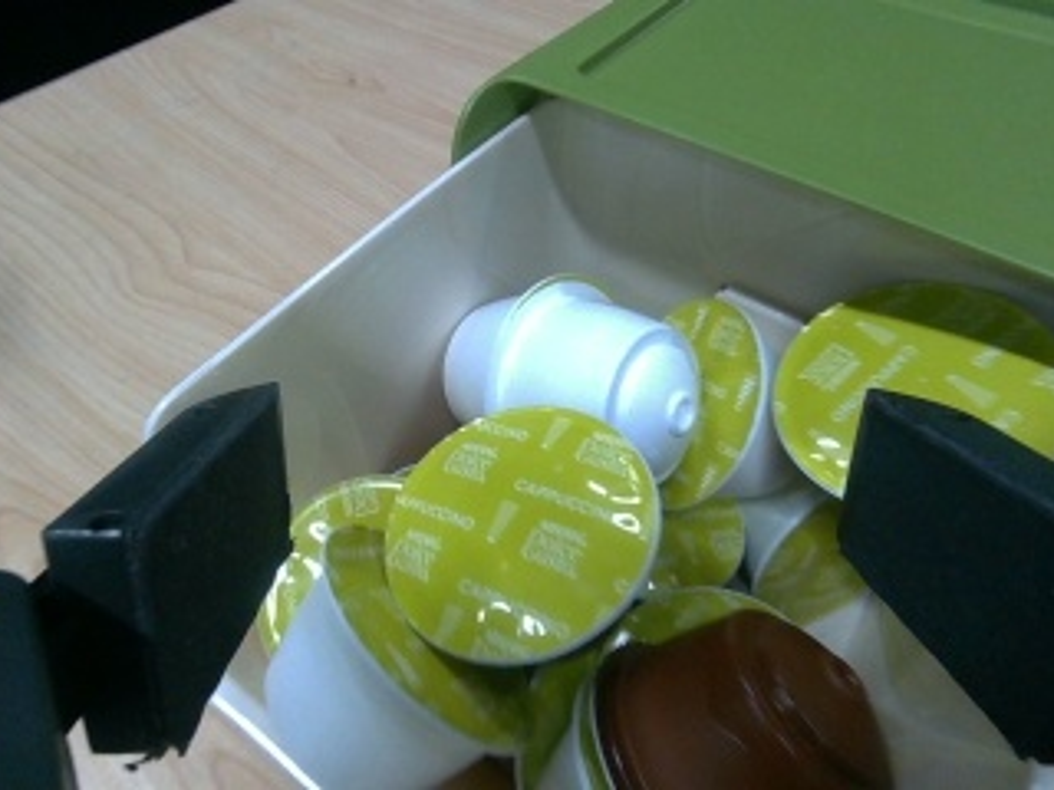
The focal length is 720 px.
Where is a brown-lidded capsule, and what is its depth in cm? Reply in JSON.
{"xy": [742, 706], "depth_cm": 11.4}
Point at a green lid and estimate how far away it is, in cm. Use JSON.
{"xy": [914, 113], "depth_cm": 15.7}
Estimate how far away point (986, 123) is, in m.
0.154
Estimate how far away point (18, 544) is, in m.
0.231
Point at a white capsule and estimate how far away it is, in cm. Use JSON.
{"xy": [571, 353], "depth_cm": 15.4}
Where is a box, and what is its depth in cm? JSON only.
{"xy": [340, 330], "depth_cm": 15.2}
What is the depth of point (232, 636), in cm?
7.6
